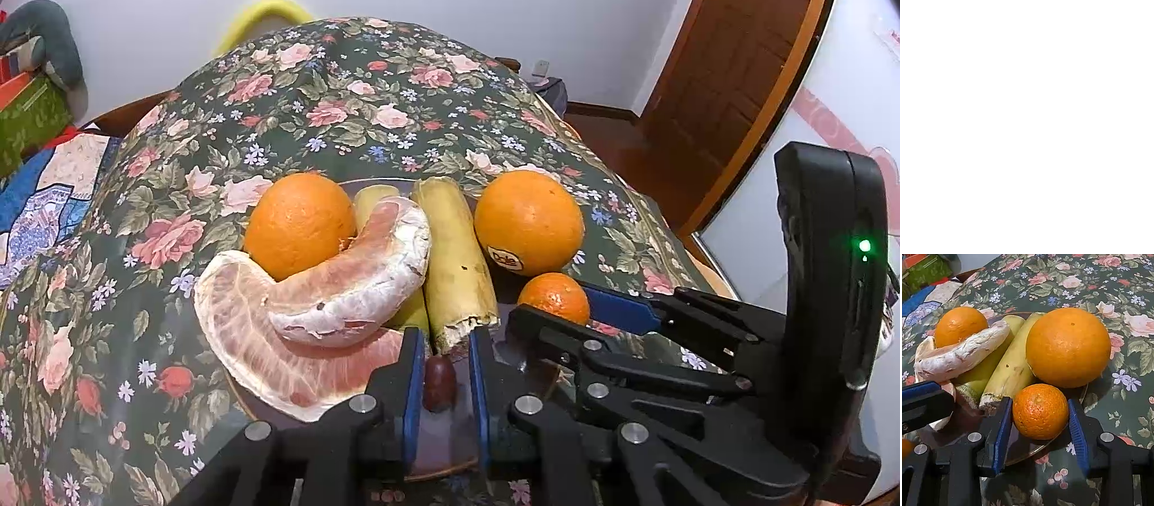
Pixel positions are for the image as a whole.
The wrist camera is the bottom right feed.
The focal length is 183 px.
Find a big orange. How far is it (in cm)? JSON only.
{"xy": [1068, 347], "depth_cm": 11.6}
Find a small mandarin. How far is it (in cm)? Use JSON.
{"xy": [1040, 411], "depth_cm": 10.4}
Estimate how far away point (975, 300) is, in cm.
34.5
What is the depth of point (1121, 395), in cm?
14.5
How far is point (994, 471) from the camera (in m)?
0.064
